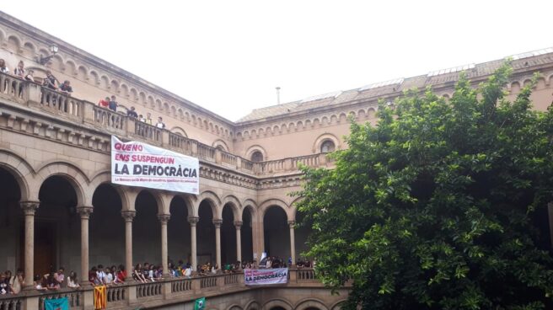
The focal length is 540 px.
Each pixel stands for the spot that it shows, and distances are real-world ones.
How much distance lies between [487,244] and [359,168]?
166 inches

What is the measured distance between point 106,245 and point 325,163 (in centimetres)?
1167

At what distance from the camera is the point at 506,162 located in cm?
1481

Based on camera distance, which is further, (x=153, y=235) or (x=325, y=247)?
(x=153, y=235)

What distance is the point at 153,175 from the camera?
63.7ft

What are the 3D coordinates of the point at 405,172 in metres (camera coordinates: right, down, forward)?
(3.61, 0.48, 15.04)

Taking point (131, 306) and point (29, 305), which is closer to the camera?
point (29, 305)

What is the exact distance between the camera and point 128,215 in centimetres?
1883

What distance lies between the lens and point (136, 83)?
25.7 meters

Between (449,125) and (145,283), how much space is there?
11.6 metres

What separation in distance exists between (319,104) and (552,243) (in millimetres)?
20137

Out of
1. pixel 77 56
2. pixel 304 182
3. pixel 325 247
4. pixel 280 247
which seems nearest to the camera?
pixel 325 247

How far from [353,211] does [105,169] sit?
8.21m

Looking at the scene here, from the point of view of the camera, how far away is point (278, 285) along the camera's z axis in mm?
26625

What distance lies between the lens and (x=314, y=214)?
733 inches

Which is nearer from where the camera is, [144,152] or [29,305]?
[29,305]

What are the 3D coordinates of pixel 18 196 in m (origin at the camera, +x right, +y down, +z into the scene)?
(-8.55, 1.39, 17.92)

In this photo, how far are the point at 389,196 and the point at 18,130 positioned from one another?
10455mm

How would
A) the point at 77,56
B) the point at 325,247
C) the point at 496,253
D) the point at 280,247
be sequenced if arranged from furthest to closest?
the point at 280,247 > the point at 77,56 > the point at 325,247 > the point at 496,253

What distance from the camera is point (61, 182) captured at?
19.5 m

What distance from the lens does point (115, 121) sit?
18547 mm

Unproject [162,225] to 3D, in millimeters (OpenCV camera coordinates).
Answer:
(-4424, 2726, 20906)

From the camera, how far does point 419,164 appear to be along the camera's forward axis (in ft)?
50.3
